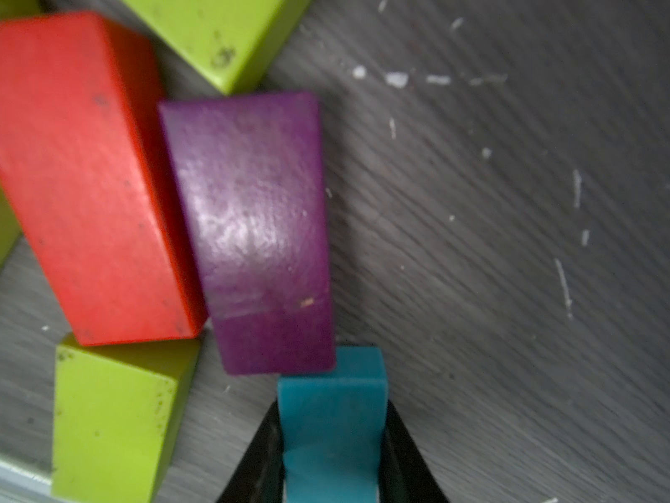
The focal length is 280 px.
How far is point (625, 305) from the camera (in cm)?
8.0
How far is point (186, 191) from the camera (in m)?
0.055
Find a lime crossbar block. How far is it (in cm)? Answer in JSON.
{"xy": [122, 386], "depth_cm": 7.2}
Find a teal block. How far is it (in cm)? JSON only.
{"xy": [331, 407], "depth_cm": 7.6}
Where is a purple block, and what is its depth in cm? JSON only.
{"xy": [245, 145], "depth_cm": 5.2}
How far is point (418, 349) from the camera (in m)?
0.086
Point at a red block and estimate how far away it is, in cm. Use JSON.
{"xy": [55, 81], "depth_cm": 4.7}
